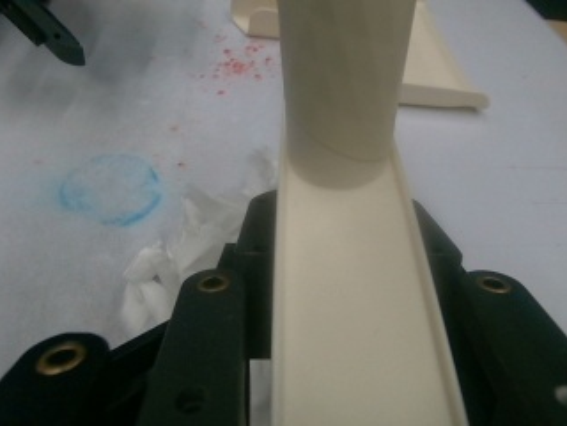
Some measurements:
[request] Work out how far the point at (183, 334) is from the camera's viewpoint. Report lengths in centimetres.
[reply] 6.1cm
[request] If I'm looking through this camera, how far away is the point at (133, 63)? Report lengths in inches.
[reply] 10.2in
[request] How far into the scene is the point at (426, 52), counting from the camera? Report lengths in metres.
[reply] 0.318m
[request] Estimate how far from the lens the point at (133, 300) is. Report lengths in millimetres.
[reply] 160mm
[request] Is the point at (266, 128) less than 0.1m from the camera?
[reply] no
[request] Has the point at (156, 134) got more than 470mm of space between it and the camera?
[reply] no
